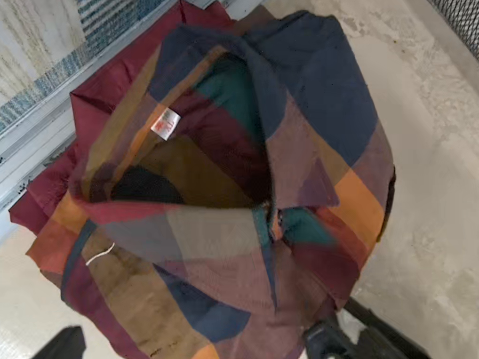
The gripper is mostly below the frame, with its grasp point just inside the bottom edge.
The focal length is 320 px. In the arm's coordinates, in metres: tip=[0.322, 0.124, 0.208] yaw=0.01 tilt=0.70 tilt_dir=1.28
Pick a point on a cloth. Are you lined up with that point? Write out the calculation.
Cloth: at (206, 239)
Going straight down, the gripper lands at: (170, 284)
Error right in the image ≈ 0.019 m
Error up in the image ≈ 0.028 m
Image right, in the arm's axes = (cos(yaw), sin(yaw)) = (cos(0.01), sin(0.01)) = (1.000, 0.010)
Image up, in the arm's axes = (-sin(yaw), cos(yaw)) = (-0.010, 1.000)
Move = error right × image right + error up × image up = 0.019 × (1.000, 0.010) + 0.028 × (-0.010, 1.000) = (0.019, 0.028) m
Target = tip + move = (0.322, 0.124) + (0.019, 0.028) = (0.341, 0.152) m
Length of the move = √(0.019² + 0.028²) = 0.034 m
Lined up (within 0.02 m)? 0.034 ≥ 0.02, so no
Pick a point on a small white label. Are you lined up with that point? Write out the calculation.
Small white label: at (165, 123)
Going straight down, the gripper lands at: (170, 284)
Error right in the image ≈ -0.005 m
Error up in the image ≈ 0.106 m
Image right, in the arm's axes = (cos(yaw), sin(yaw)) = (cos(0.01), sin(0.01)) = (1.000, 0.010)
Image up, in the arm's axes = (-sin(yaw), cos(yaw)) = (-0.010, 1.000)
Move = error right × image right + error up × image up = -0.005 × (1.000, 0.010) + 0.106 × (-0.010, 1.000) = (-0.006, 0.106) m
Target = tip + move = (0.322, 0.124) + (-0.006, 0.106) = (0.316, 0.230) m
Length of the move = √((-0.006)² + 0.106²) = 0.106 m
Lined up (within 0.02 m)? 0.106 ≥ 0.02, so no
